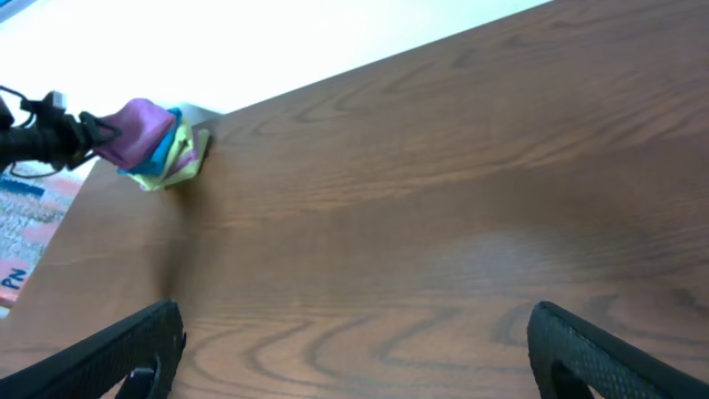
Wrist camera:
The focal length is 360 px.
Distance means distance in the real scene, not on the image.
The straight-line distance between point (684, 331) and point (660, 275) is 5.4 cm.
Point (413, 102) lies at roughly 64.0 cm from the camera.
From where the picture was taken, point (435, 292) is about 44.1 cm away.
